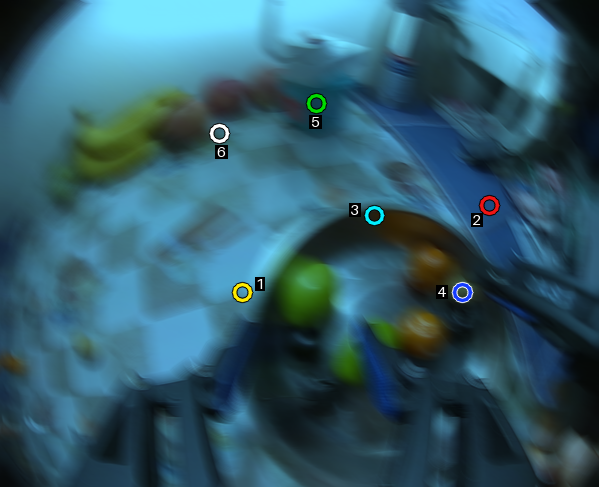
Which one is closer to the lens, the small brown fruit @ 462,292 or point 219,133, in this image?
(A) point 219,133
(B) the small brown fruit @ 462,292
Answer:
B
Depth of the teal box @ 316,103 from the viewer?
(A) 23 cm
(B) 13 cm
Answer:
A
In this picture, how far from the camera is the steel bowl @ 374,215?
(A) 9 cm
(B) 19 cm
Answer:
B
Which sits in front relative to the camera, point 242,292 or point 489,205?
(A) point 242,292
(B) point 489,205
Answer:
A
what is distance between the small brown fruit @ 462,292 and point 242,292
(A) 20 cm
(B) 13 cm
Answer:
A
